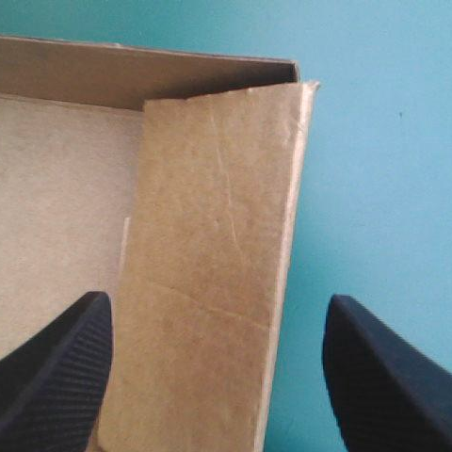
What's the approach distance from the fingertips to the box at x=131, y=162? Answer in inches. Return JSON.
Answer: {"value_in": 6.5}
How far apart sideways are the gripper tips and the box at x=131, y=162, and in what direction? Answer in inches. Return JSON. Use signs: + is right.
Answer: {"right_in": -2.0}
